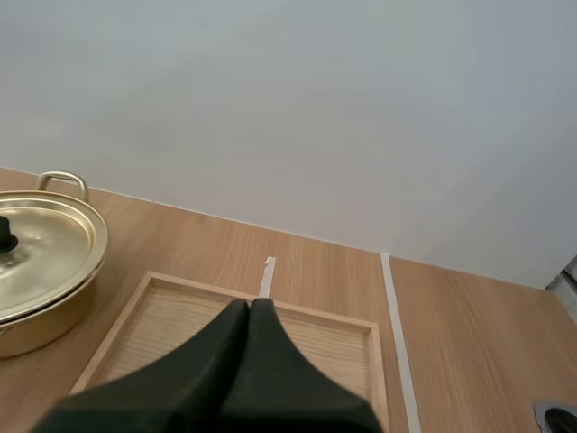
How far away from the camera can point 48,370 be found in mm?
302

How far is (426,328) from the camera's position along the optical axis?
0.425 m

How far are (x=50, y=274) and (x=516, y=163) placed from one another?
0.502 m

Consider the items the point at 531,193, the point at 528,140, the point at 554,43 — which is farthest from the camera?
the point at 531,193

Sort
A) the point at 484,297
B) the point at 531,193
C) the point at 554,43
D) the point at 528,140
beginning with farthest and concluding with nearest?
1. the point at 484,297
2. the point at 531,193
3. the point at 528,140
4. the point at 554,43

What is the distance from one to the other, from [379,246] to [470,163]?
6.60 inches

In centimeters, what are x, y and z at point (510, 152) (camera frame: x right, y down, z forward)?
(25.9, -8.0, 40.7)

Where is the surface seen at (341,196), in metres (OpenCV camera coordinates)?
(0.068, -0.032, 0.471)

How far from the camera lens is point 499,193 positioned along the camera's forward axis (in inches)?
17.36

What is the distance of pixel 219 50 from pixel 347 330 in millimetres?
336

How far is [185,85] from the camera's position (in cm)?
40.4

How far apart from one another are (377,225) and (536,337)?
0.248 meters

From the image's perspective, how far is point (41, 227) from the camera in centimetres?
33.5

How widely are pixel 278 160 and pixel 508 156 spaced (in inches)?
10.91

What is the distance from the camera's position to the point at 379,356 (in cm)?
35.4

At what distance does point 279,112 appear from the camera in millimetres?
411

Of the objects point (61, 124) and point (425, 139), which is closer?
point (425, 139)

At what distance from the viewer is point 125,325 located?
33.4 centimetres

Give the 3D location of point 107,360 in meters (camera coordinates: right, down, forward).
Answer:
(-0.163, 0.125, 0.309)

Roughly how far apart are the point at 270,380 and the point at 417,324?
0.410 m

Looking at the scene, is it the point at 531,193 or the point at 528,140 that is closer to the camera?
the point at 528,140

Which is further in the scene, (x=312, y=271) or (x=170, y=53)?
(x=312, y=271)

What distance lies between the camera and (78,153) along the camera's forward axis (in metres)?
0.478
